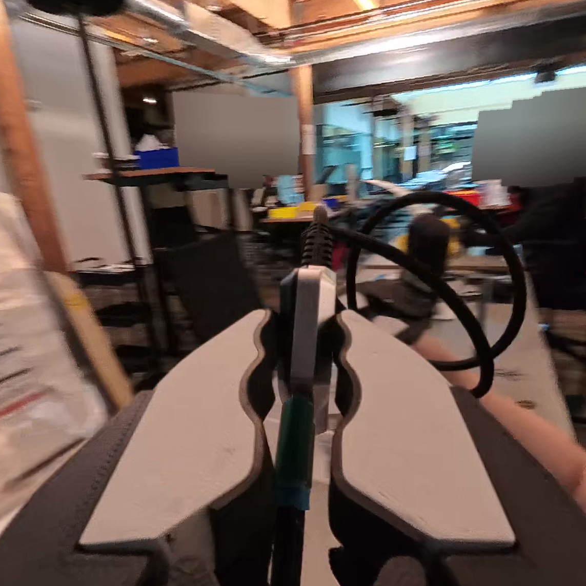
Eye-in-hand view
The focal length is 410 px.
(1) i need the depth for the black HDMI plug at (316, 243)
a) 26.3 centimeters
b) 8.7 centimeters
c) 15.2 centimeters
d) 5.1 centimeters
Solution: c
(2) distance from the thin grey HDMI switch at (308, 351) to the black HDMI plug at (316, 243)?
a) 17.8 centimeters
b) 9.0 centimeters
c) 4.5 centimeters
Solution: c
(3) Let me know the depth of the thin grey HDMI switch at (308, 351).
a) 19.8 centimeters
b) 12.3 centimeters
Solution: b
